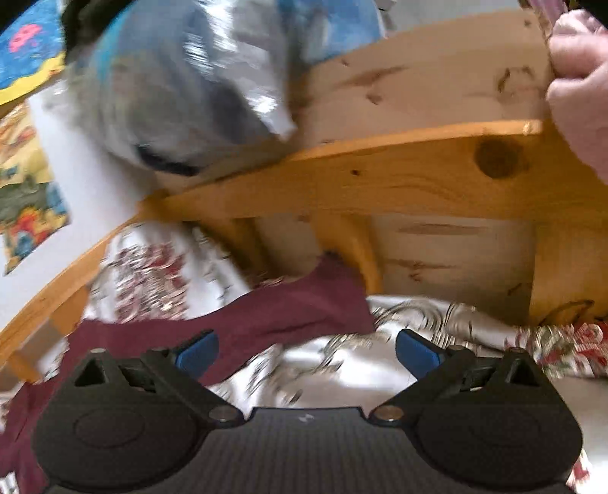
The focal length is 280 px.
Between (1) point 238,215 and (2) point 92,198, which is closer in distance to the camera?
(1) point 238,215

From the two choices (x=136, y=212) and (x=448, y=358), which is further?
(x=136, y=212)

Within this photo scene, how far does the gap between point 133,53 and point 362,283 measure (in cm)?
27.7

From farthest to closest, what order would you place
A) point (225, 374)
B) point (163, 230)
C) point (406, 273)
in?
1. point (163, 230)
2. point (225, 374)
3. point (406, 273)

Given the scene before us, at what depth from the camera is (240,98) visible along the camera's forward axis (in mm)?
128

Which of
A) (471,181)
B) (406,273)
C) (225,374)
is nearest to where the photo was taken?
(471,181)

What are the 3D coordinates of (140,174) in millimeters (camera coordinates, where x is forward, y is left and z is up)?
(569, 399, 219)

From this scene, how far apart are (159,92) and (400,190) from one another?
0.18 metres

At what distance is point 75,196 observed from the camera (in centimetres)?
47.0

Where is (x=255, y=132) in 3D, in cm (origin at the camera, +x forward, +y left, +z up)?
(15.6, 3.1, 8.0)

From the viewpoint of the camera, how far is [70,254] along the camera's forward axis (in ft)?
1.57

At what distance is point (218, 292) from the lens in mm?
361

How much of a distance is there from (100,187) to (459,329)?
0.71m

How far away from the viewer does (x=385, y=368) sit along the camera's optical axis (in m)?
0.21

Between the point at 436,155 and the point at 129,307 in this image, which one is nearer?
the point at 436,155

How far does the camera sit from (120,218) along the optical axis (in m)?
0.55

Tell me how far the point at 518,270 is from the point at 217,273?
344mm

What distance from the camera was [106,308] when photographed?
373 mm

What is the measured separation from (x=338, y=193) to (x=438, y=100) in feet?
0.33

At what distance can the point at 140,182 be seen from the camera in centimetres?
57.1

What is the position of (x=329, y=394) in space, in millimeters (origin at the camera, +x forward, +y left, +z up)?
(203, -17, -99)

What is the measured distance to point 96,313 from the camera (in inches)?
15.40

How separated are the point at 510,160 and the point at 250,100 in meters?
0.14
